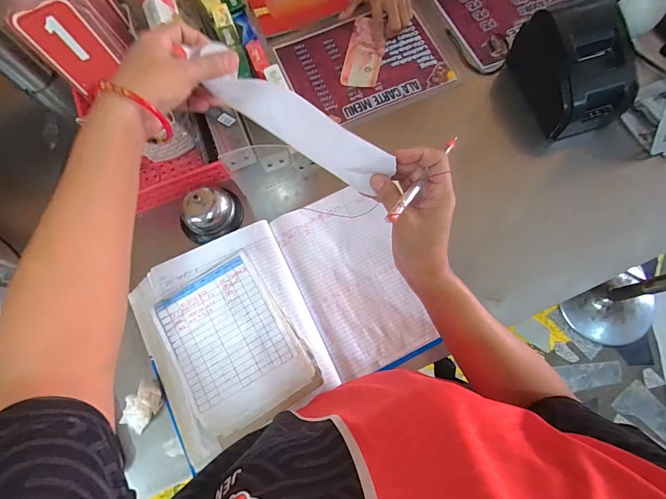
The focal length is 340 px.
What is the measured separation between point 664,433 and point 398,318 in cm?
141.0

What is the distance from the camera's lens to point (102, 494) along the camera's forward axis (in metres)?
0.221

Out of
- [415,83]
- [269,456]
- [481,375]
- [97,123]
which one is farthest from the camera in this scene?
[415,83]

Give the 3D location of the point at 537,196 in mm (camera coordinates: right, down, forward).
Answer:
(402, -103, 647)

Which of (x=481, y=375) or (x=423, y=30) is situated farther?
(x=423, y=30)

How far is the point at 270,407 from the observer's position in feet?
1.370

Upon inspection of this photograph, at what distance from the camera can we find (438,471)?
0.203 meters

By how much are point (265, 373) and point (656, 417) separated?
1535 mm

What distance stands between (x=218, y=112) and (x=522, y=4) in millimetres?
606

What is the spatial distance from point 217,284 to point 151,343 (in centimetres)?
13.5

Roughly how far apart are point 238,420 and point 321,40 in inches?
25.99

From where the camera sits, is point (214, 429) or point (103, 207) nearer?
point (103, 207)

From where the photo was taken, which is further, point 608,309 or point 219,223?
point 608,309

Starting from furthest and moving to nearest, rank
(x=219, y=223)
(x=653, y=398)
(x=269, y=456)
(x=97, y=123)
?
(x=653, y=398)
(x=219, y=223)
(x=97, y=123)
(x=269, y=456)

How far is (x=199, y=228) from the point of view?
53.4cm

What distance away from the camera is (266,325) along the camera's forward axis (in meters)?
0.450

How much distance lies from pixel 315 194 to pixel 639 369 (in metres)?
1.478

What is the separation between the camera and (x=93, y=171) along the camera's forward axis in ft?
0.967

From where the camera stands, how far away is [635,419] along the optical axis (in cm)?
114.4

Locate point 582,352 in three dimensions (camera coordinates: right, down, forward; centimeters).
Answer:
(98.1, 40.8, 125.5)

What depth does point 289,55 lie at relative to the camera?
646 millimetres

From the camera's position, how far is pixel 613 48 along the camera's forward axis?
0.508m

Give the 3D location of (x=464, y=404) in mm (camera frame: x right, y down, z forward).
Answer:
(99, 116, 243)
